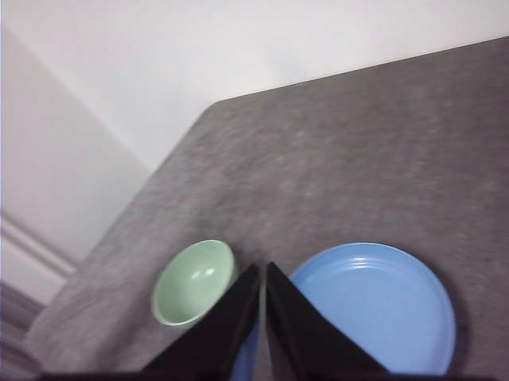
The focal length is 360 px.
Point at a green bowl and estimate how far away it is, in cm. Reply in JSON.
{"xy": [199, 275], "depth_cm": 59.0}
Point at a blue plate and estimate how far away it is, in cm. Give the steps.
Position in the image: (380, 295)
Edge pixels: (325, 250), (452, 354)
Span in pixels = √((452 - 325)² + (354 - 250)²) = 164 px
Physical span ≈ 17.5 cm
Distance = focal length × physical span / span in pixels = 360 × 17.5 / 164 = 38.4 cm
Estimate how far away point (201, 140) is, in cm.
93.8
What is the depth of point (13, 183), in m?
1.223
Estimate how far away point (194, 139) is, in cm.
97.0
